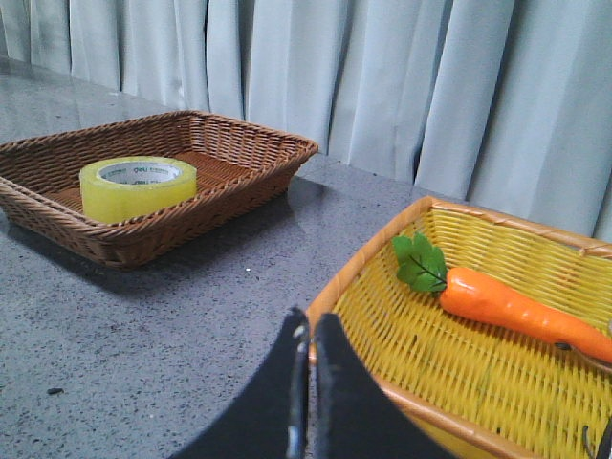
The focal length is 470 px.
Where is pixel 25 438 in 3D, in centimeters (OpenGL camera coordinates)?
(-16.3, -12.5, -26.9)

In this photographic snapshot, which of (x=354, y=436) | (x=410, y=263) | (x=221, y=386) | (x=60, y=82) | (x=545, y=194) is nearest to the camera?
(x=354, y=436)

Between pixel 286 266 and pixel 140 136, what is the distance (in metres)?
0.304

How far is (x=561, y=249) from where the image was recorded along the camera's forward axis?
0.430m

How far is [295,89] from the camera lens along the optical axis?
76.3cm

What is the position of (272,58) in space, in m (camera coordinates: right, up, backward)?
(-0.062, 0.264, -0.772)

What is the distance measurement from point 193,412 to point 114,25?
924 millimetres

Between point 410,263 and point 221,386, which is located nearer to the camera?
point 221,386

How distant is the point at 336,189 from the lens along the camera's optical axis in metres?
0.655

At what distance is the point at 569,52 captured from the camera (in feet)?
1.781

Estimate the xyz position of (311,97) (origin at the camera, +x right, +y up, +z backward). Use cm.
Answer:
(0.2, 19.9, -76.1)

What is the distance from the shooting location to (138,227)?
37.3 cm

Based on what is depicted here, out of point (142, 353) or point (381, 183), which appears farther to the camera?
point (381, 183)

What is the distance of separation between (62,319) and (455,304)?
0.312 metres

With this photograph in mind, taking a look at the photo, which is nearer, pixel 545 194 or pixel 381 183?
pixel 545 194

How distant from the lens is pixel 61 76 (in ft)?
3.623

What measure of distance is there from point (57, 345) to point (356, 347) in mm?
212

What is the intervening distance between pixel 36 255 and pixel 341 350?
0.430 metres

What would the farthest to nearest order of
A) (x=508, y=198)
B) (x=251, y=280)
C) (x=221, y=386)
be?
(x=508, y=198) → (x=251, y=280) → (x=221, y=386)

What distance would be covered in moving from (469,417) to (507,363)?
0.072 metres

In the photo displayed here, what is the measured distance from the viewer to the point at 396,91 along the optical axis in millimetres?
653

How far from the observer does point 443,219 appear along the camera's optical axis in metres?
0.479

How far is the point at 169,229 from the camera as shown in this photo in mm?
421
